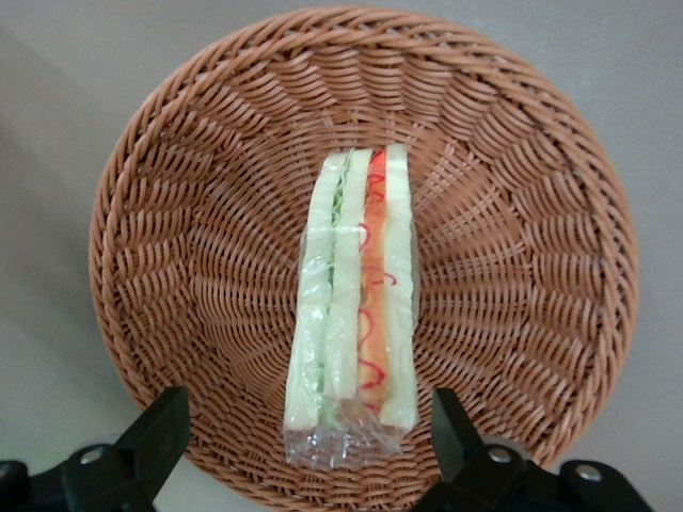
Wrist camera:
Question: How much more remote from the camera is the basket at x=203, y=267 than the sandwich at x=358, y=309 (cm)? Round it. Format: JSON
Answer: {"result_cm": 11}

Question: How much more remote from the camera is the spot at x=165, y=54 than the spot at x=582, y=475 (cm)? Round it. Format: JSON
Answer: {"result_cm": 16}

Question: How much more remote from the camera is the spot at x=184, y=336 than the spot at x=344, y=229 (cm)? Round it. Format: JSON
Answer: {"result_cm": 9}

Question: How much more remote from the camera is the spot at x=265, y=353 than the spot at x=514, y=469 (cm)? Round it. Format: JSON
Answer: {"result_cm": 18}

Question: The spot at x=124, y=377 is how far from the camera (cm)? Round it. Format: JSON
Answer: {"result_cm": 25}

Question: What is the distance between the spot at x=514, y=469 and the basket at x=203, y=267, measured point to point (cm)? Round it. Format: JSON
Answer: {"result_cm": 22}

